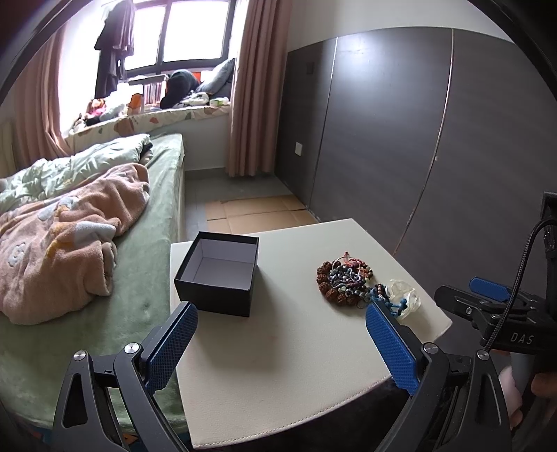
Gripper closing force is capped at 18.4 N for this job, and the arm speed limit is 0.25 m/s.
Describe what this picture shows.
A bedroom seen from a gripper camera, with an open black box and a pile of hair ties on a pale table, a bed with a pink blanket to the left, dark panels to the right and a bright window at the back.
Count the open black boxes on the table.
There is one open black box on the table.
is the point at (243, 182) further away than 42in from cam
True or false?
true
Need depth of the point at (372, 143) from the camera. (Unit: inches) A rough figure will do.
32in, roughly.
Roughly how much farther back than the cream table at (279, 348) is the point at (144, 196) in inches? A rough figure will do.
Just about 9in.
Can you see whether the point at (281, 312) or the point at (267, 201) is farther from the camera?
Probably the point at (267, 201).
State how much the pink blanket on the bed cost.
Can't tell from a photo.
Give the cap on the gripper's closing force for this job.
The gripper's closing force is capped at 18.4 N.
